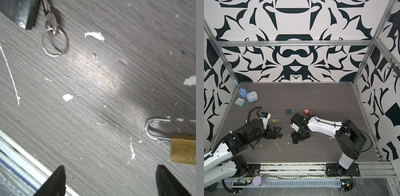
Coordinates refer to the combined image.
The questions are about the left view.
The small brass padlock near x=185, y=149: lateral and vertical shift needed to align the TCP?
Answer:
The move is 6 centimeters to the right and 1 centimeter up.
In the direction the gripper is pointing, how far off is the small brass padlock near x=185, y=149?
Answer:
1 centimeter forward.
